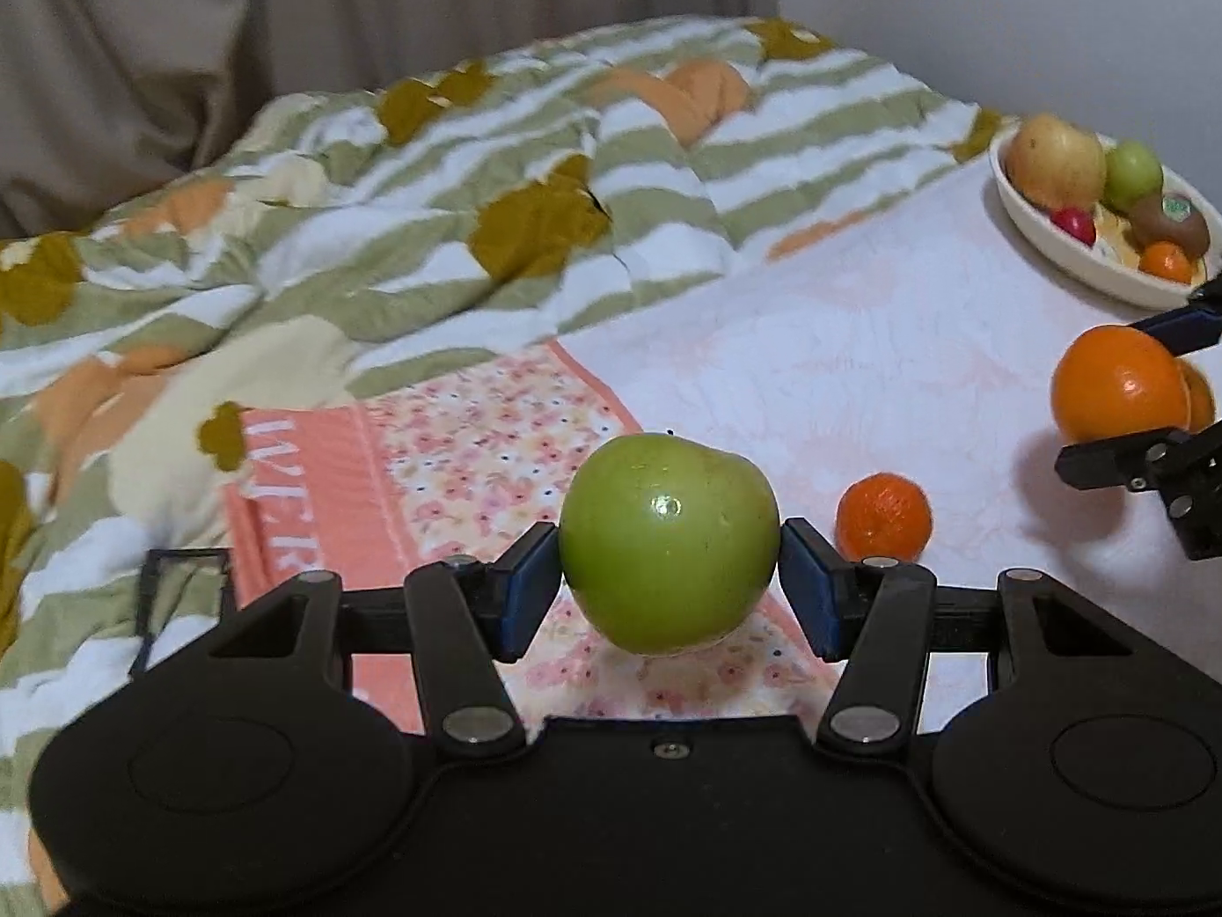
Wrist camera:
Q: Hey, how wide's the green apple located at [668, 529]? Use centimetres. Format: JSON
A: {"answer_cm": 5}
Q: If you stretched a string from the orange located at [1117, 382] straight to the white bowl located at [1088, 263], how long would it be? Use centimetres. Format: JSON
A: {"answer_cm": 17}
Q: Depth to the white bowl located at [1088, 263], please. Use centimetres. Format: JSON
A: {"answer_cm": 31}
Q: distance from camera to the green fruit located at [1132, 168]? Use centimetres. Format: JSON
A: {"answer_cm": 36}
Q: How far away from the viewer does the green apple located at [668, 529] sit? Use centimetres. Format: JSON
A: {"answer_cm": 13}
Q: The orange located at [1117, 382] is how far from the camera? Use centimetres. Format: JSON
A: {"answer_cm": 19}
